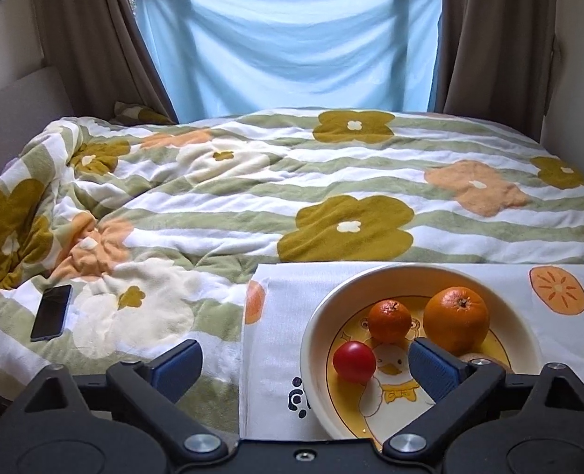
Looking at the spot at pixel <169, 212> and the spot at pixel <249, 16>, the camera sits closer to the spot at pixel <169, 212>.
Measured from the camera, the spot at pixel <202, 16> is 1234mm away.
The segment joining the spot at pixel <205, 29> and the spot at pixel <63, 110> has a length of 692mm.
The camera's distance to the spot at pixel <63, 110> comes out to 1180mm.
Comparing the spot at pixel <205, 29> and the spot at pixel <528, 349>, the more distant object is the spot at pixel <205, 29>.
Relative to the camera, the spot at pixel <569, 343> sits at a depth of 256mm.
